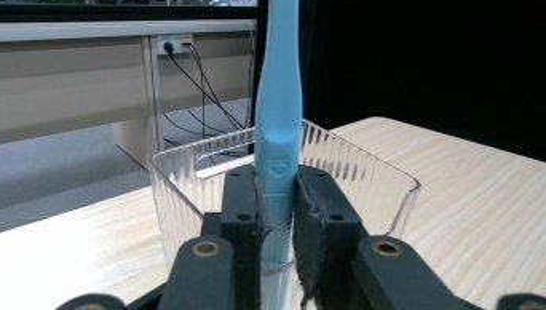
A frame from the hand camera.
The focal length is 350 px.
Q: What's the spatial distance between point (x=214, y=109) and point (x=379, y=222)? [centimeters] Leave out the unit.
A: 160.2
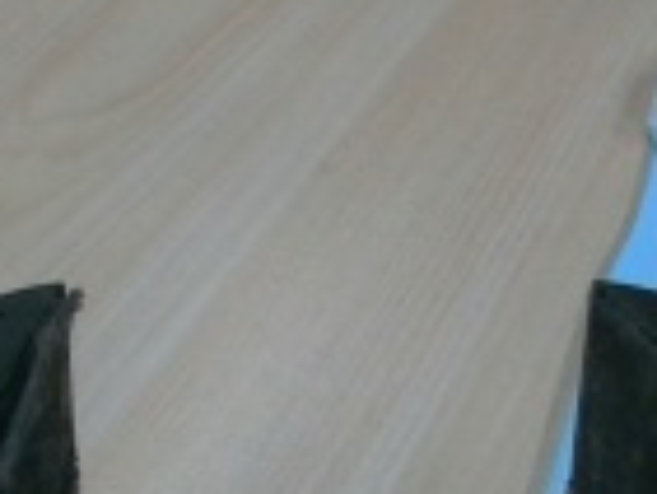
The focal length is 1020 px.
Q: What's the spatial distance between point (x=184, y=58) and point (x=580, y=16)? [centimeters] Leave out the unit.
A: 10.9
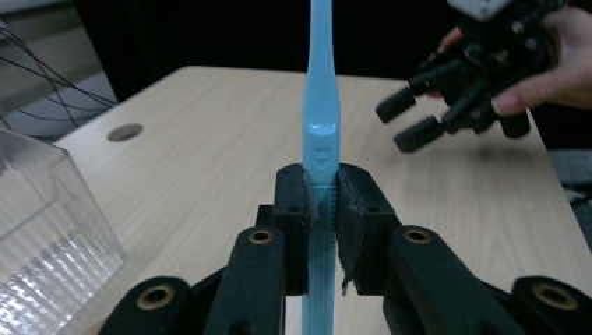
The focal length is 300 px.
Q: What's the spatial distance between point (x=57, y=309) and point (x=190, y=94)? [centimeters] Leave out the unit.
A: 37.9
